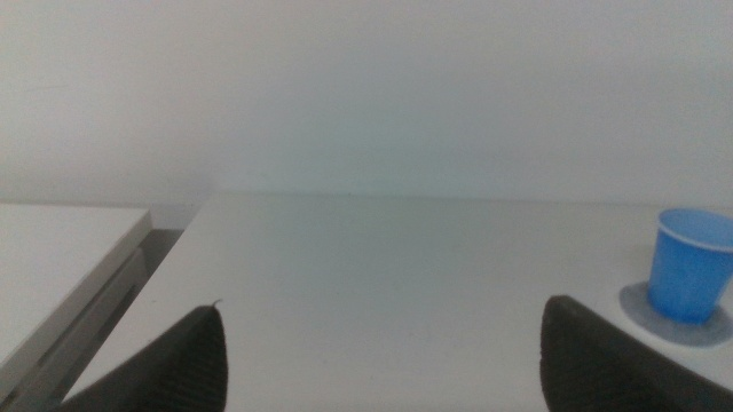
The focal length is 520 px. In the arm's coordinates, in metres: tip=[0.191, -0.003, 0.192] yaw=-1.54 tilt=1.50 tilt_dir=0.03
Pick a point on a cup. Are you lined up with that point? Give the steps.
Cup: pixel (691, 266)
Spot straight below the gripper: below the picture
Error right in the picture ≈ 0.251 m
Error up in the picture ≈ 0.241 m
Picture right, in the arm's axes = (cos(yaw), sin(yaw)) = (cos(-1.54), sin(-1.54)) = (0.031, -1.000)
Picture up, in the arm's axes = (-sin(yaw), cos(yaw)) = (1.000, 0.031)
Move = error right × picture right + error up × picture up = 0.251 × (0.031, -1.000) + 0.241 × (1.000, 0.031) = (0.249, -0.244) m
Goal = tip + move = (0.191, -0.003) + (0.249, -0.244) = (0.440, -0.247) m
Length of the move = √(0.249² + (-0.244)²) = 0.349 m
Lined up (within 0.02 m)? 0.349 ≥ 0.02, so no
